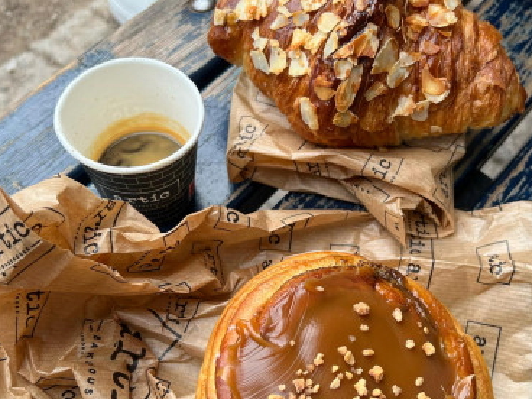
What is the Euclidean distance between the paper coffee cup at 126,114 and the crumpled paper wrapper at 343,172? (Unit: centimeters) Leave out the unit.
10.2
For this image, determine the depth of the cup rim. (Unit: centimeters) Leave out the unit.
46.5
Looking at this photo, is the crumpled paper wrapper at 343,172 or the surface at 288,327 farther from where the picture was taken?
crumpled paper wrapper at 343,172
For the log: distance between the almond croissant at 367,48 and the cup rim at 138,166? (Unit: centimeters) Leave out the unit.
11.2
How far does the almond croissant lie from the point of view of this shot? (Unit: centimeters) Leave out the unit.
47.1
